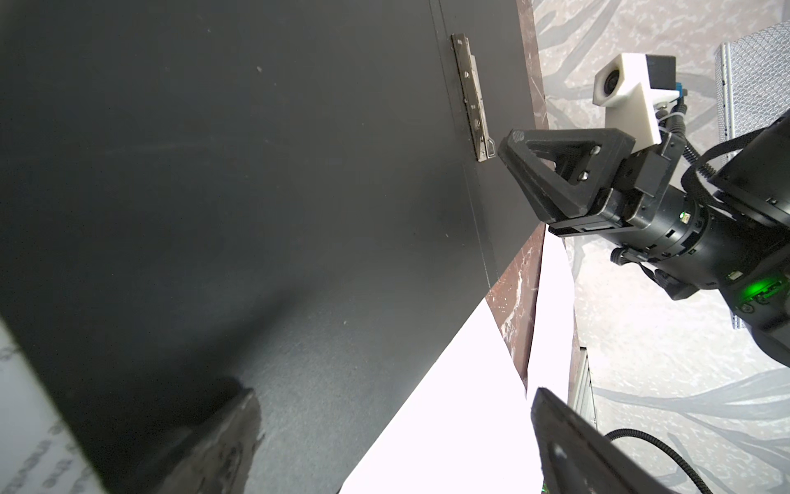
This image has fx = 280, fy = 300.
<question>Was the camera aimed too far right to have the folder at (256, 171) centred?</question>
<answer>yes</answer>
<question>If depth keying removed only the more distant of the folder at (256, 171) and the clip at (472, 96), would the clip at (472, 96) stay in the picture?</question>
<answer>no</answer>
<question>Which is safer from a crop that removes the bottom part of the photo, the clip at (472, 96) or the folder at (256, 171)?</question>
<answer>the clip</answer>
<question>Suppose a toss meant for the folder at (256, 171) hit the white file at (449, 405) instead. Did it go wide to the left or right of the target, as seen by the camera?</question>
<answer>right</answer>
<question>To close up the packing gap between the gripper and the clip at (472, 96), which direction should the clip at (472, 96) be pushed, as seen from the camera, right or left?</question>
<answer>left</answer>
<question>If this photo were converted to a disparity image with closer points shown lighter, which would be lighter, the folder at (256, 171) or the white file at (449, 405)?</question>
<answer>the folder</answer>
